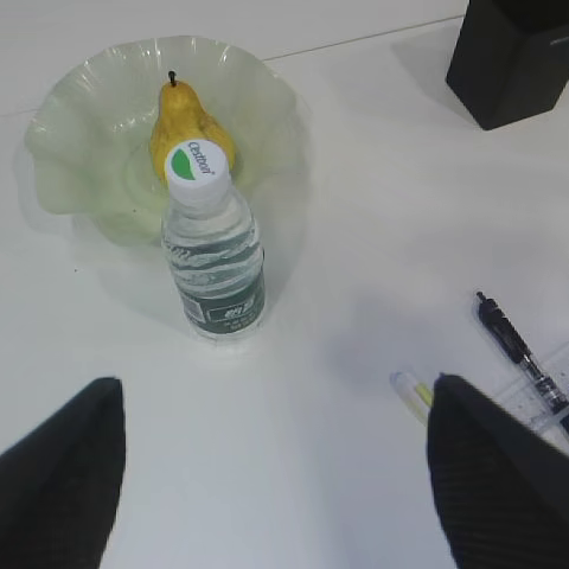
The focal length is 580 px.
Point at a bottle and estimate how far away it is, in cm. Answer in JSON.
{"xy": [210, 230], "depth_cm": 31.4}
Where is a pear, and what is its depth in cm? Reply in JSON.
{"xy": [184, 121], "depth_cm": 44.3}
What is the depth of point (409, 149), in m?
0.519
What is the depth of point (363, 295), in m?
0.445
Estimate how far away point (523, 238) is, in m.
0.467
